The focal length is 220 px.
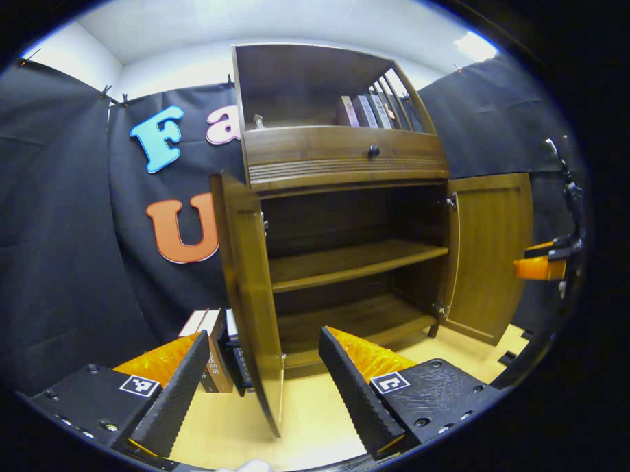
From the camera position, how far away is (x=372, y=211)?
2.984 feet

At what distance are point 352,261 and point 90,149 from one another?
1.093 meters

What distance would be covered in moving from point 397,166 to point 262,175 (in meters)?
0.326

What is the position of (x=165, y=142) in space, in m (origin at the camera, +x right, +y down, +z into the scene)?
(-0.627, -0.477, 0.712)

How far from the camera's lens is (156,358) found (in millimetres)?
75

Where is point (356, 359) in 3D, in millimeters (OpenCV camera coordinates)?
(26, 74, 100)

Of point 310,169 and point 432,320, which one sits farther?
point 432,320

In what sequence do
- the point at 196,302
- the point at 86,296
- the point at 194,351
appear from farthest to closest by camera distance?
the point at 196,302 → the point at 86,296 → the point at 194,351

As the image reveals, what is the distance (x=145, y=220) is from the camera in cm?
70.6

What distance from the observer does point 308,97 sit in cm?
79.9

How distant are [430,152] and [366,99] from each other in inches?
15.41

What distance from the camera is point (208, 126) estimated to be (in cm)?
78.0

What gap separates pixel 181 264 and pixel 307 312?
1.888 ft

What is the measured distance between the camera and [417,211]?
737mm

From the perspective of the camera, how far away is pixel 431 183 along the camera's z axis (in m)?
0.538

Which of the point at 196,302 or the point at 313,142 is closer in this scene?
the point at 313,142

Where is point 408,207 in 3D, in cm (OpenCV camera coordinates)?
(36.4, -11.8, 78.0)

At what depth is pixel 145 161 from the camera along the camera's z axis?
0.695 meters

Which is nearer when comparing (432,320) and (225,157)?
(432,320)

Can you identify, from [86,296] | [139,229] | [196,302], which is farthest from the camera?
[196,302]

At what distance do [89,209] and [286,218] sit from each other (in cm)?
77.4

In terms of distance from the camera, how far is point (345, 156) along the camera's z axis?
45.8 centimetres

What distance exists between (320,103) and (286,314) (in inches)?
41.40
